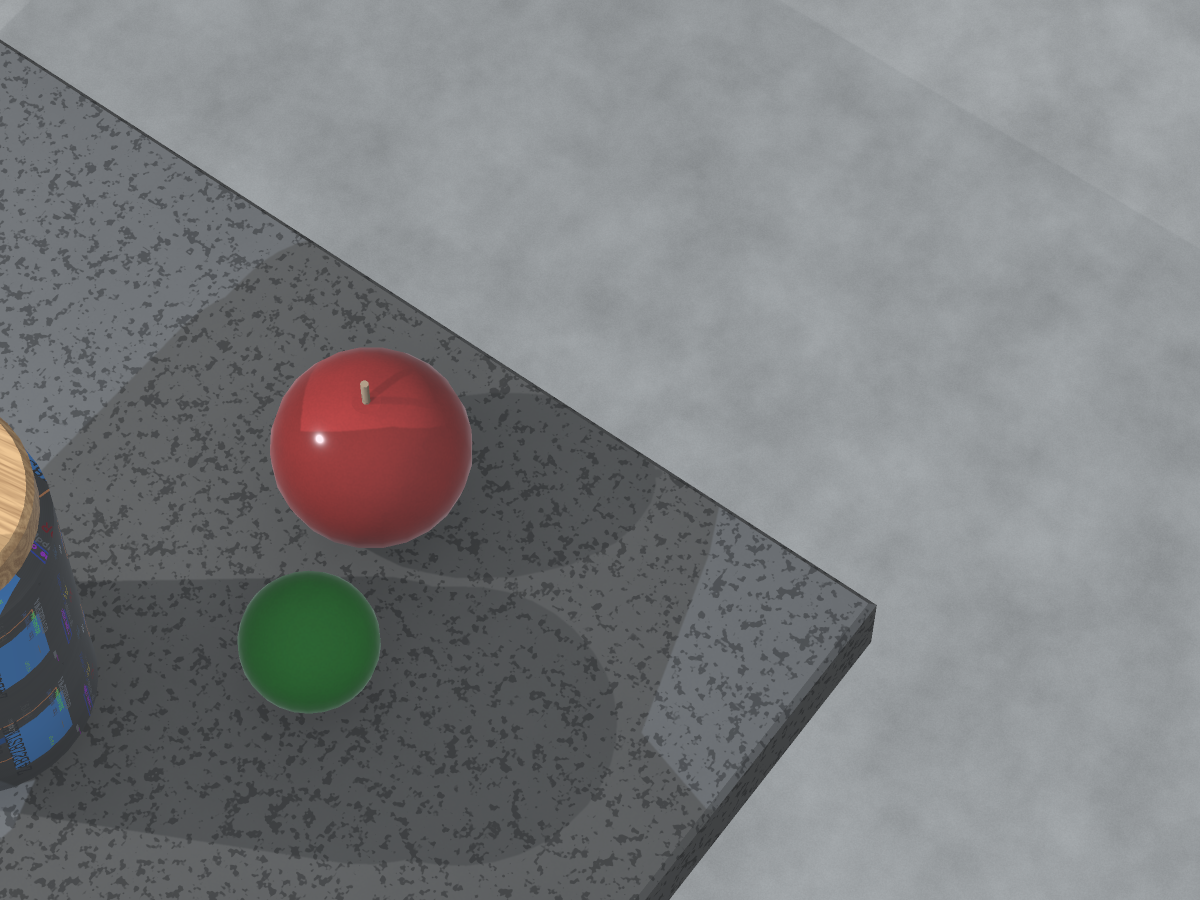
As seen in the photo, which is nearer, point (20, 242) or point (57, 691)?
point (57, 691)

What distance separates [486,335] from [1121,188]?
375mm

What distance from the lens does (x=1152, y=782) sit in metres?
1.852

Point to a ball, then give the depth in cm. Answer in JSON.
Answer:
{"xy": [309, 642], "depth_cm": 104.3}

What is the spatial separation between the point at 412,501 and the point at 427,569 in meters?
0.040

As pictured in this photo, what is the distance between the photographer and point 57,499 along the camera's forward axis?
1.113 m

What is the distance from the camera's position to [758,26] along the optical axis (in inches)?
82.18

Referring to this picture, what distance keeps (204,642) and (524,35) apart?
104.3cm

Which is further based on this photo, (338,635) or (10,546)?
(338,635)

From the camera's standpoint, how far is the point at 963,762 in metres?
1.857

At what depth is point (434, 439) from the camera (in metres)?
1.067

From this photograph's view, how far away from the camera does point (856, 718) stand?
73.60 inches

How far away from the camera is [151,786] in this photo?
3.495 ft

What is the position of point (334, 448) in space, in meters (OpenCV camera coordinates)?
(-0.079, 0.000, 1.061)

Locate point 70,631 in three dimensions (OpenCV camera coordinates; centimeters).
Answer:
(-15.3, 5.2, 102.6)

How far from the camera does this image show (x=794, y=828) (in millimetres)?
1839

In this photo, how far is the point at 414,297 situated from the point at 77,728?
37.41 inches

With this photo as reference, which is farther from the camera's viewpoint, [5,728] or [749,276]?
[749,276]
